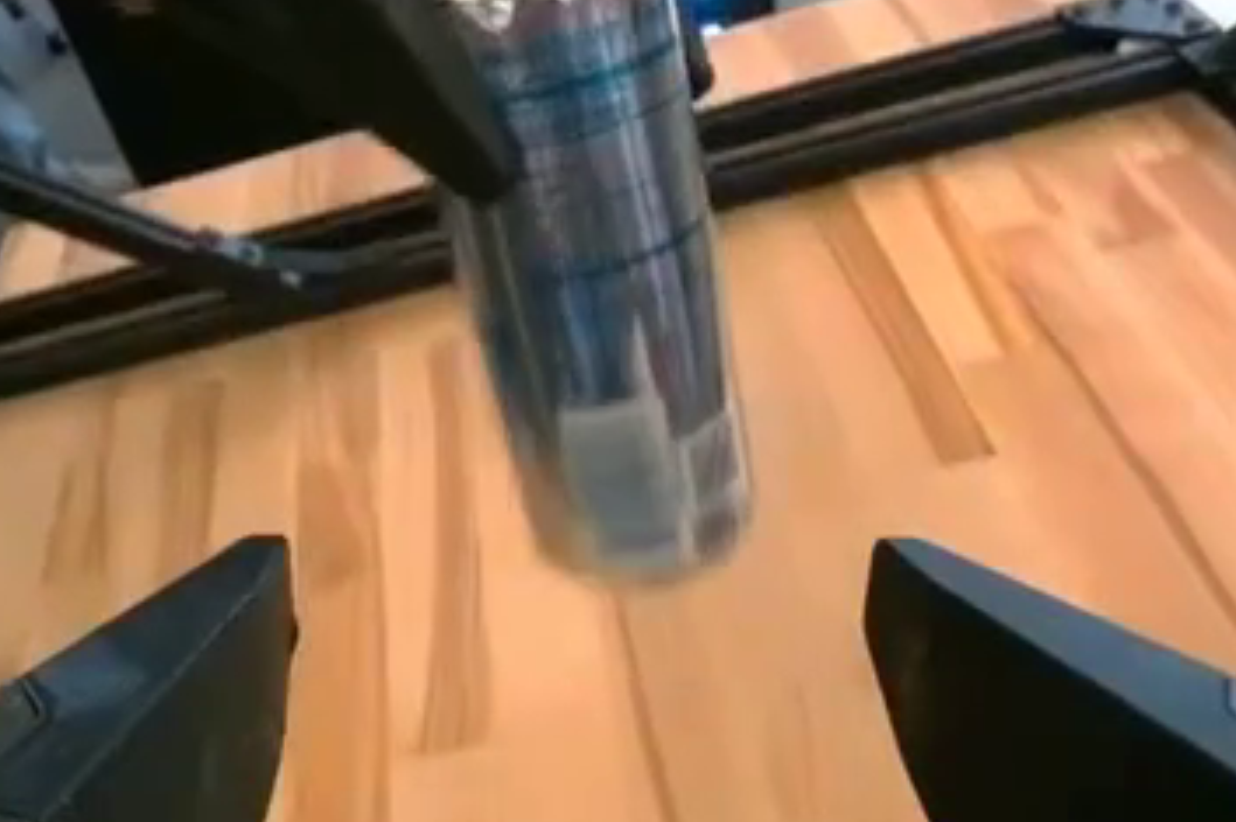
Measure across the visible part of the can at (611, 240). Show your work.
Actual size ≈ 4.8 cm
Edges: (456, 265), (712, 225)
Size in the image = √((712 - 456)² + (265 - 225)²) = 259 px
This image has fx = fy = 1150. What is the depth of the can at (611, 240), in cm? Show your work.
Distance from the camera = focal length · actual size / size in the image = 1150 · 4.8 / 259 = 21.3 cm
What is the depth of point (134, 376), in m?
0.668
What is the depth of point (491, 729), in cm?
44.7
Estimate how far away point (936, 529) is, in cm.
45.7
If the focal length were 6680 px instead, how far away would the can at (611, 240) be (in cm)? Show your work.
Distance from the camera = focal length · actual size / size in the image = 6680 · 4.8 / 259 = 123.8 cm
